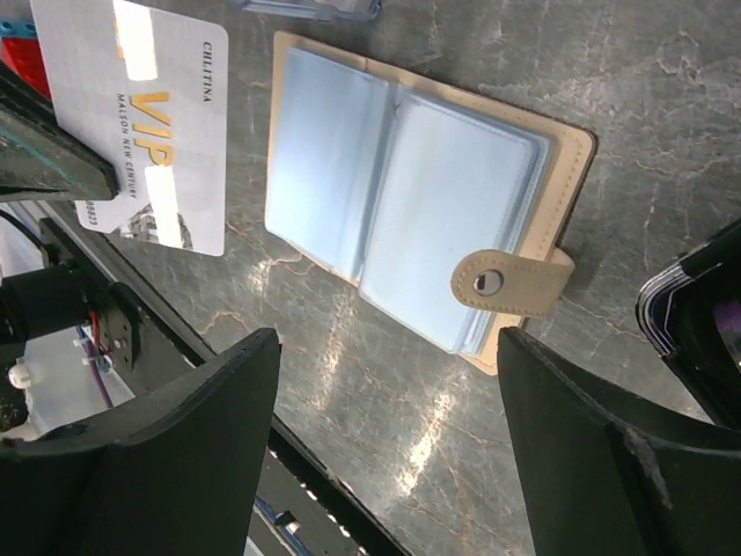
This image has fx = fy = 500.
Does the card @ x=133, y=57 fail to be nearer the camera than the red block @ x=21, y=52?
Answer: no
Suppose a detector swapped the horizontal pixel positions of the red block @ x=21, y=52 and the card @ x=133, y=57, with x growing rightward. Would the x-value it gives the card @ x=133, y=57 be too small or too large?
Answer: too small
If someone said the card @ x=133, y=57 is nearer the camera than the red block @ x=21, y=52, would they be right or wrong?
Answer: right
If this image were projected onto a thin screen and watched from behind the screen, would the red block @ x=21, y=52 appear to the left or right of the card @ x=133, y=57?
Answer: right
